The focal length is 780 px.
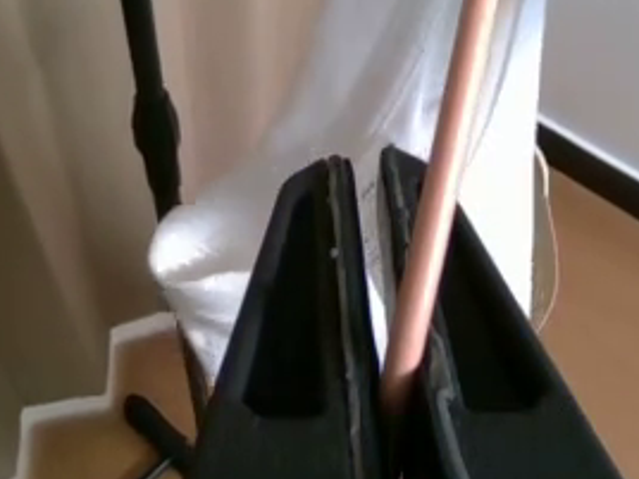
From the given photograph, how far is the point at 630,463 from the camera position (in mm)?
1321

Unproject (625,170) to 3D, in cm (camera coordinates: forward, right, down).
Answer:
(162.4, 63.3, -14.5)

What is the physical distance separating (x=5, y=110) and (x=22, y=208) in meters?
0.133

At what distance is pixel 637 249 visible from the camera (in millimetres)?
1622

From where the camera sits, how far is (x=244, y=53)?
3.654 ft

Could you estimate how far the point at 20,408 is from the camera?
1251 mm

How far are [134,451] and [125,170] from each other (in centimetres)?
49.5

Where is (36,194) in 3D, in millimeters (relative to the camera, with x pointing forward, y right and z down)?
(942, -344, -56)

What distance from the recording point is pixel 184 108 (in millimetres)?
1109

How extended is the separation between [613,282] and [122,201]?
98.1 cm

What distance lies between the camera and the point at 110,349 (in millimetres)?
1364

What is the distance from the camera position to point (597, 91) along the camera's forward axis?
5.081 feet

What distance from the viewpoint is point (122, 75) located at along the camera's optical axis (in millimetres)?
951

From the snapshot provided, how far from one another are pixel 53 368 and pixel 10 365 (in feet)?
0.218

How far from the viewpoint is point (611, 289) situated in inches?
61.10

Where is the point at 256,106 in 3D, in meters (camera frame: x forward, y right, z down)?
(1.207, -0.099, -0.209)
